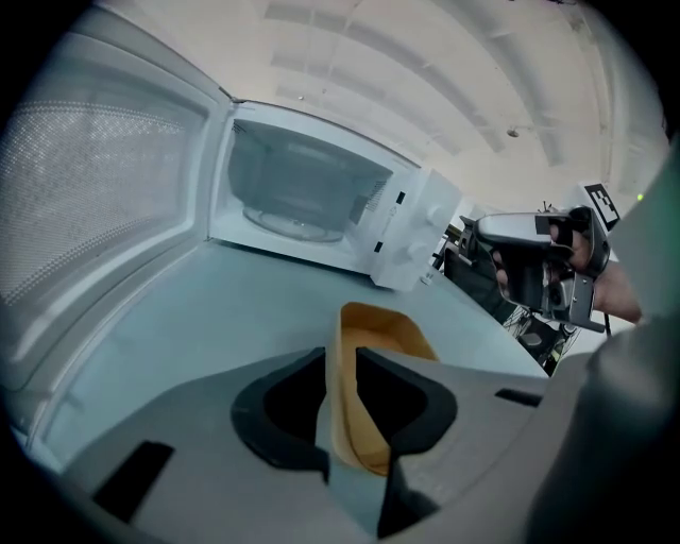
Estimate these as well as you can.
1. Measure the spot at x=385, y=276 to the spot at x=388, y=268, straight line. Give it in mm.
approx 20 millimeters
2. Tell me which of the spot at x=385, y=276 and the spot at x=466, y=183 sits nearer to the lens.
Closer: the spot at x=385, y=276
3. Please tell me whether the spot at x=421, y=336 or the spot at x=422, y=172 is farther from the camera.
The spot at x=422, y=172 is further.
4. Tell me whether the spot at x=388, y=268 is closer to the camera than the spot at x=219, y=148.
No
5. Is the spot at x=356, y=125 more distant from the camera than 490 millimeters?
No
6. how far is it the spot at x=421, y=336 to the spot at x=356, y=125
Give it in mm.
306 millimeters or so.
